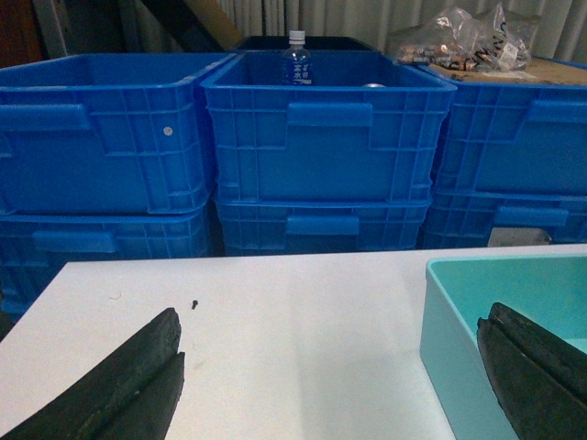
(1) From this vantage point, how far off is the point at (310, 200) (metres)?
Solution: 0.531 metres
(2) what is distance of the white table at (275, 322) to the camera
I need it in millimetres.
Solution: 410 millimetres
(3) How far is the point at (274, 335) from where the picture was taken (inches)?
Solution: 15.4 inches
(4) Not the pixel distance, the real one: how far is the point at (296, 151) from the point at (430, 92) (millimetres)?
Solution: 180 millimetres
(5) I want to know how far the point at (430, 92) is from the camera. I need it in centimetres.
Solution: 45.1 centimetres
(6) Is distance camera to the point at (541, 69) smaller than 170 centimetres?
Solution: yes
